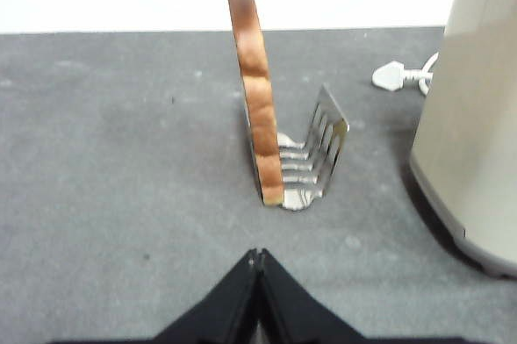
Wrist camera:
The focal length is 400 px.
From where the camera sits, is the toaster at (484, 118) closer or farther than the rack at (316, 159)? closer
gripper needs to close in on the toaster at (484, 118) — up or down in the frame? up
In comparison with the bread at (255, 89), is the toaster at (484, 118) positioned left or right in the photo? right
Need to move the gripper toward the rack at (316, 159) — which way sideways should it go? right
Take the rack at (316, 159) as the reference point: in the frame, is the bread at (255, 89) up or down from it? up
